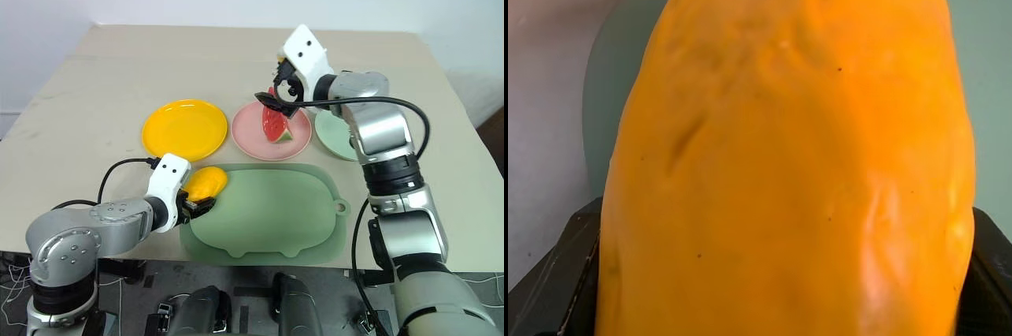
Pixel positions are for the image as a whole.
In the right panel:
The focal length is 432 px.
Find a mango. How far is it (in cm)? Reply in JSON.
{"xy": [783, 171], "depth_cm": 5.4}
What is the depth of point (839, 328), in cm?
5.2
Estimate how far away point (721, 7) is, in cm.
6.3
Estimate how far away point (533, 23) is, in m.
0.117
